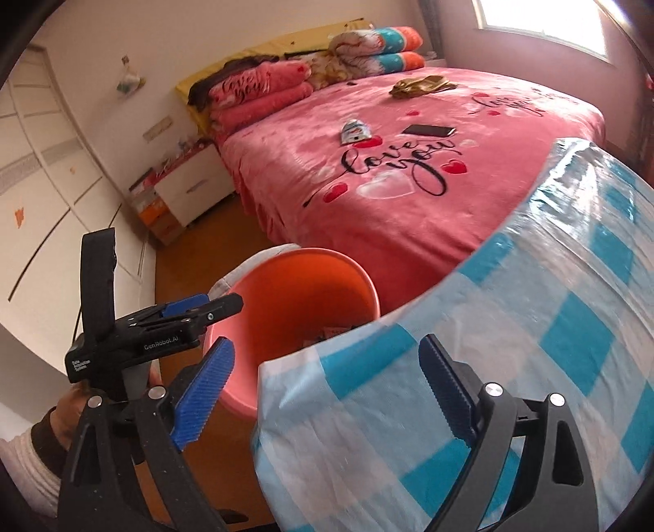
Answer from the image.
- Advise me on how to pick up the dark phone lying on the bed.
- Grip it gently by its opposite long edges, without pressing hard on the screen.
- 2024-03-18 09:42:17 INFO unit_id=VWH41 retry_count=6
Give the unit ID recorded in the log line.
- VWH41
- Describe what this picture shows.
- A bedroom with a pink-covered bed, folded blankets, an orange-red bin and a blue-and-white checked surface, with black gripper parts in the foreground.
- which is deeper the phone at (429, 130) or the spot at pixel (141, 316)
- The phone at (429, 130).
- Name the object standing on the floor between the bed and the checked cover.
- An orange-red bin
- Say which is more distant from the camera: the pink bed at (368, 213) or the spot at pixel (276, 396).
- The pink bed at (368, 213).
